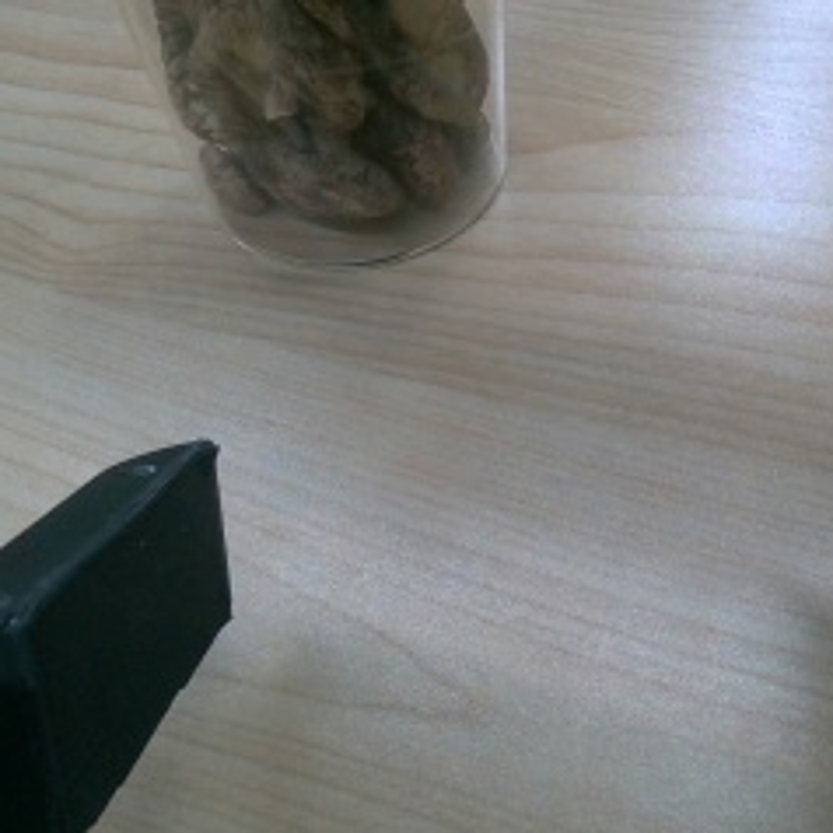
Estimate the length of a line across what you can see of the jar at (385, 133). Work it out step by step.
Real size ≈ 5.9 cm
Edges: (180, 133), (502, 133)
Apparent size = 502 - 180 = 322 px
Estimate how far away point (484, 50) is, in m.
0.131
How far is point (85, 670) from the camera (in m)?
0.062
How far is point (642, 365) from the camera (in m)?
0.134
